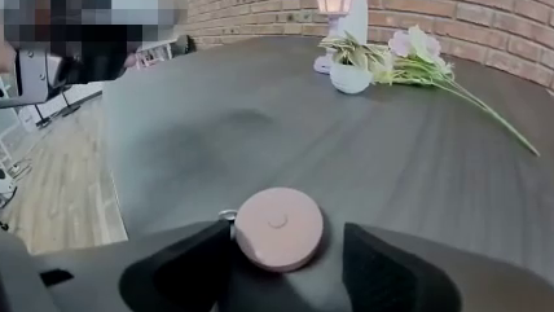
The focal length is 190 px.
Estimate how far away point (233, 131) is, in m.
0.210
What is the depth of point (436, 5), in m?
0.458
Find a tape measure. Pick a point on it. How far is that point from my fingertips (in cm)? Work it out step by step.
Where the fingertips would meet: pixel (272, 221), depth ≈ 10.7 cm
Tape measure: pixel (277, 228), depth ≈ 9.2 cm
Forward = object depth - fingertip depth = 9.2 - 10.7 = -1.5 cm
Right of the fingertips ≈ 0.3 cm
Down from the fingertips ≈ -0.3 cm
Distance = √(forward² + right² + down²) = √((-1.5)² + 0.3² + (-0.3)²) = 1.6 cm
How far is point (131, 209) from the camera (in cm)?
12.6
